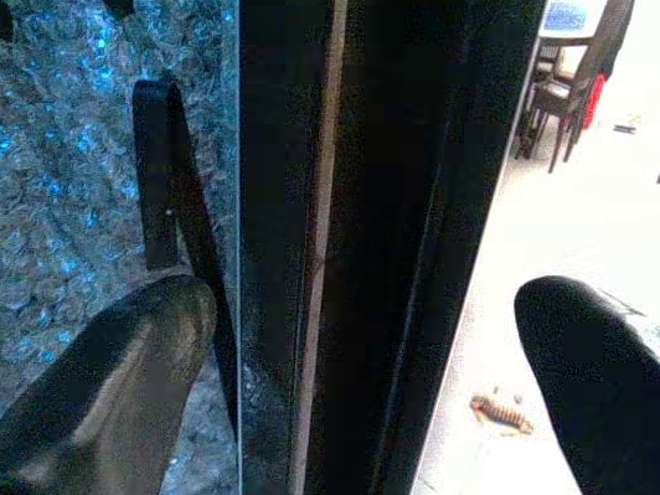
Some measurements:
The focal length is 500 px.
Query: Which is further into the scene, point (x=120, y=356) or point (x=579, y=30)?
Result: Point (x=579, y=30).
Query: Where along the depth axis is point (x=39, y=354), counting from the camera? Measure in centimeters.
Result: 15.6 cm.
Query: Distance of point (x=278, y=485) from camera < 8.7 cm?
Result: Nope.
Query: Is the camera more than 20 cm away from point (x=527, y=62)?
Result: Nope.
